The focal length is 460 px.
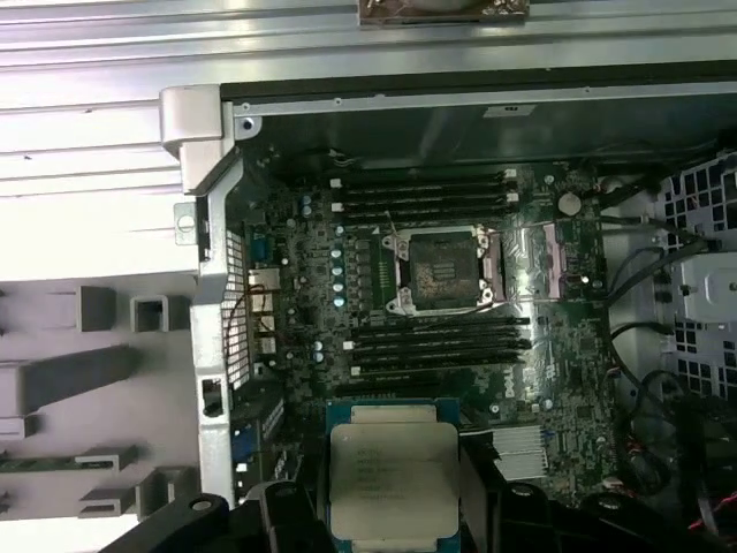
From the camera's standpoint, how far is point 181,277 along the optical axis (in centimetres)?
40.6

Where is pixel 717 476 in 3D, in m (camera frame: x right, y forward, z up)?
(0.252, 0.325, -0.140)

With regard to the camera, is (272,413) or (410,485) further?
(272,413)

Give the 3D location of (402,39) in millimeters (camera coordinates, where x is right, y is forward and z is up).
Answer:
(32, 424, 227)

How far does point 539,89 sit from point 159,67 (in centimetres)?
34.4

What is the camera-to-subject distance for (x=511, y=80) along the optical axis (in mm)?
250

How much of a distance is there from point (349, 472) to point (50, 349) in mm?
372

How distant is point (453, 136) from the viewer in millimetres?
325

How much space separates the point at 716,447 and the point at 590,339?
115 millimetres

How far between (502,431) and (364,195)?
9.22 inches

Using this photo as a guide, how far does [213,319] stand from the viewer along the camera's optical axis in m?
0.240

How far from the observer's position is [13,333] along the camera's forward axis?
1.303 ft

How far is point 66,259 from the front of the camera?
40.6 cm

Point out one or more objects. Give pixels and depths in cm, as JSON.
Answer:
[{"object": "green motherboard", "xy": [542, 380], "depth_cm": 39.5}]

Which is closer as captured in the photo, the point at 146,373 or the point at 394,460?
the point at 394,460

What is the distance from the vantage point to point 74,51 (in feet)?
1.361

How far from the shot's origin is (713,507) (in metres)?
0.324

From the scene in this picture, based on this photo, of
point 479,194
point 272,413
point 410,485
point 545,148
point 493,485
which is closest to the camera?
point 493,485
